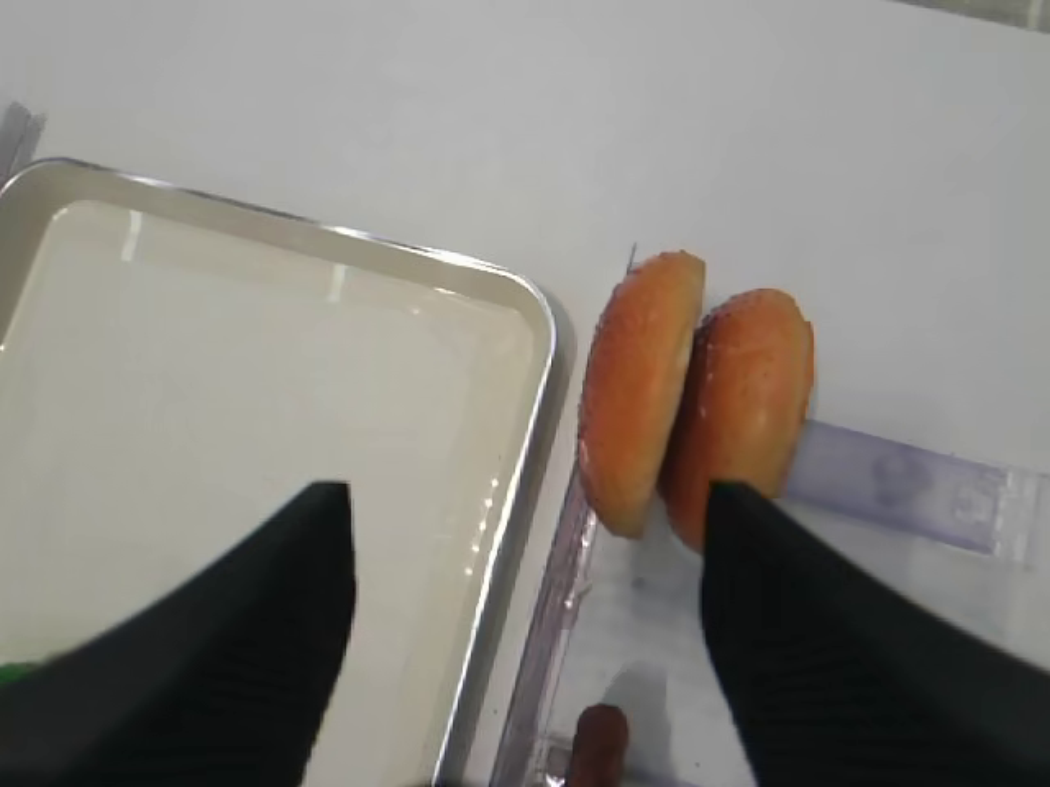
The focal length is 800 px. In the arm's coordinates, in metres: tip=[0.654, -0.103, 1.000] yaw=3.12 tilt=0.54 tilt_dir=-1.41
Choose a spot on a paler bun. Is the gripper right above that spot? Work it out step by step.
Paler bun: pixel (643, 340)
Going straight down, the gripper lands at: (577, 506)
Gap right in the picture ≈ 0.023 m
Gap up in the picture ≈ 0.049 m
Picture right, in the arm's axes = (cos(yaw), sin(yaw)) = (cos(3.12), sin(3.12)) = (-1.000, 0.022)
Picture up, in the arm's axes = (-sin(yaw), cos(yaw)) = (-0.022, -1.000)
Move = gap right · picture right + gap up · picture up = 0.023 · (-1.000, 0.022) + 0.049 · (-0.022, -1.000) = (-0.024, -0.048) m
Goal = tip + move = (0.654, -0.103) + (-0.024, -0.048) = (0.630, -0.151) m
Distance to move = √((-0.024)² + (-0.048)²) = 0.054 m
Lined up (within 0.02 m)? 0.054 ≥ 0.02, so no
